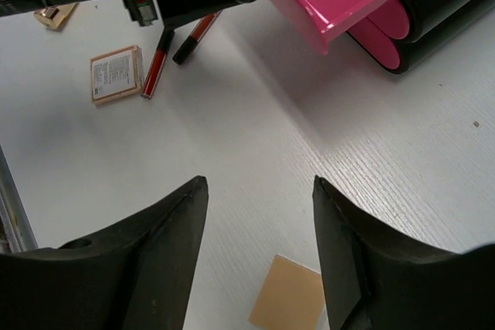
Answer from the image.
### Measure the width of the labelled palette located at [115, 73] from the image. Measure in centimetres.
7.4

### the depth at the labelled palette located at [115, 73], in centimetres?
43.8

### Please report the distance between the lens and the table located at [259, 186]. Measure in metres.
0.368

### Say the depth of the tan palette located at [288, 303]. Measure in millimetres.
325

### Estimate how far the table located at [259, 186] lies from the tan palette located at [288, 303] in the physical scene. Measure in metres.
0.122

